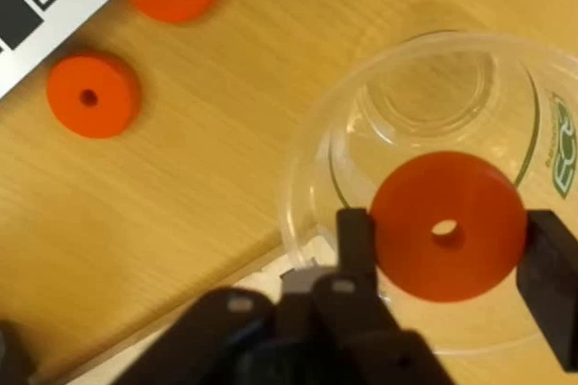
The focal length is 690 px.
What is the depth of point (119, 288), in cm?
33.4
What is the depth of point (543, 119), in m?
0.279
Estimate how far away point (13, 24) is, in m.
0.264
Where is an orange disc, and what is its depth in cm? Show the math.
Position in the image: (447, 208)
Endpoints: (439, 151), (460, 300)
Size in pixels = sqrt((460 - 439)^2 + (300 - 151)^2) = 150 px
Physical size ≈ 3.8 cm
Distance = focal length * physical size / size in pixels = 690 * 3.8 / 150 = 17.5 cm
